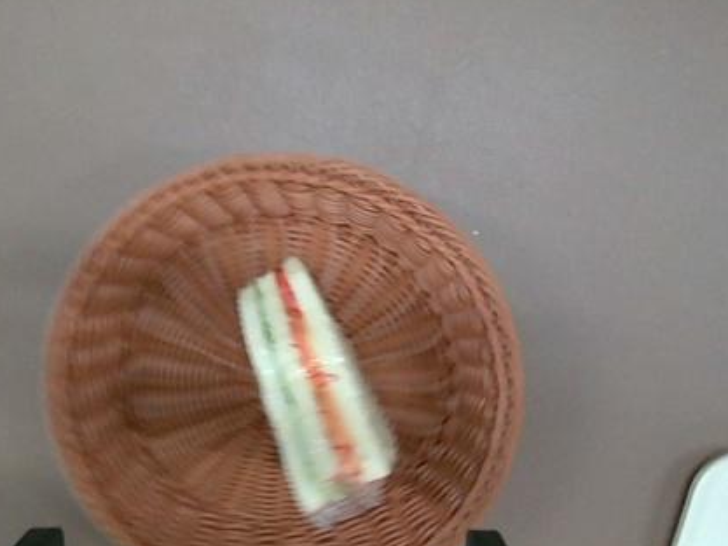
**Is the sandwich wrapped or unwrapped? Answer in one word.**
Wrapped

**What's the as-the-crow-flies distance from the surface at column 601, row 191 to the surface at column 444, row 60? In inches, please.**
5.2

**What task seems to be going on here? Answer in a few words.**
Moving a sandwich into or out of a basket

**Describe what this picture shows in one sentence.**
A wrapped sandwich with green and red-orange fillings lies in a round brown wicker basket on a grey surface, with the corner of a white object at the lower right.

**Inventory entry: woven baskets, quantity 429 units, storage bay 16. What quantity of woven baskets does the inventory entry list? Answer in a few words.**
429 units

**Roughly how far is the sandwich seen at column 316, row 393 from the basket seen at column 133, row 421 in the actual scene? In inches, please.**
6.4

